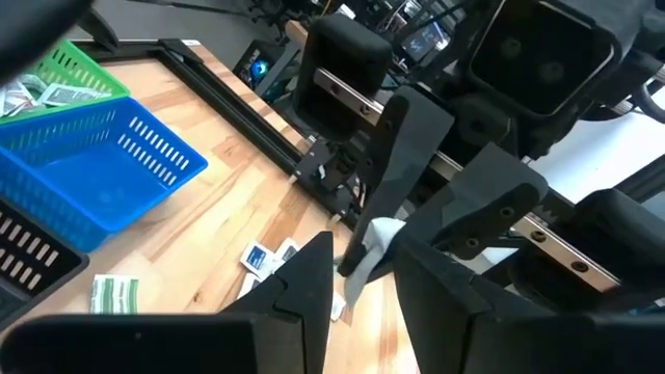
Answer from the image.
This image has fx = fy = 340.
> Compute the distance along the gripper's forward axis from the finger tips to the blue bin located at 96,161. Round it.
about 24 cm
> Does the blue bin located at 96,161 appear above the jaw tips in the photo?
yes
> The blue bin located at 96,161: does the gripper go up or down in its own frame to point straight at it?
down
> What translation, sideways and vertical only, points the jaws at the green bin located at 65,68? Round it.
left by 30 cm, up by 6 cm
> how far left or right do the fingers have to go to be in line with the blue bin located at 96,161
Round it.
left by 26 cm
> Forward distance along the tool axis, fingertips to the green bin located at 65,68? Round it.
about 28 cm
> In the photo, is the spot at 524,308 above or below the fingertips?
below
